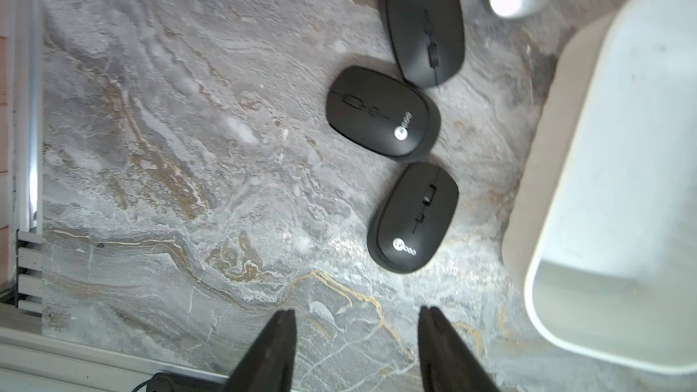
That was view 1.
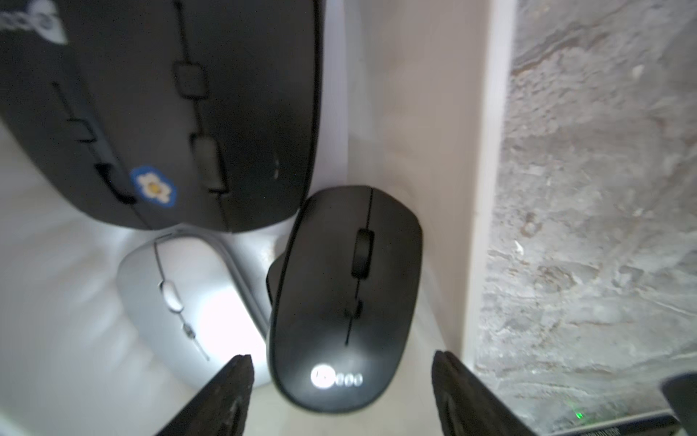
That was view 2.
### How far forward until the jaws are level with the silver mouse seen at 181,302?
approx. 0.025 m

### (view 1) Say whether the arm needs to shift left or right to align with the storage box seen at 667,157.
right

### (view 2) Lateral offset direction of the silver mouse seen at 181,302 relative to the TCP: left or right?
left

